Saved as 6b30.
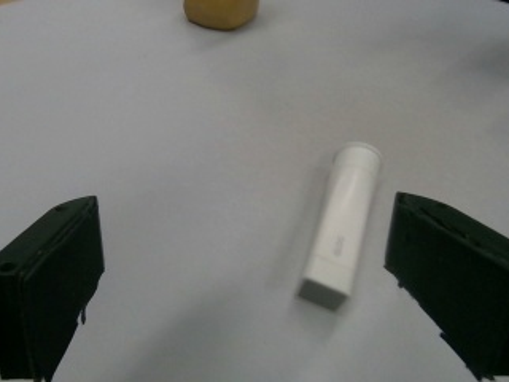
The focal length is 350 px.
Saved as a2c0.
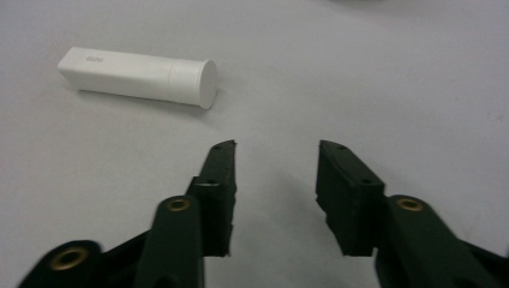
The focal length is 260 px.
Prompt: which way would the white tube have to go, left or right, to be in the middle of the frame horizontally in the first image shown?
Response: Left

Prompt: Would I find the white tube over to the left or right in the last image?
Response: Left

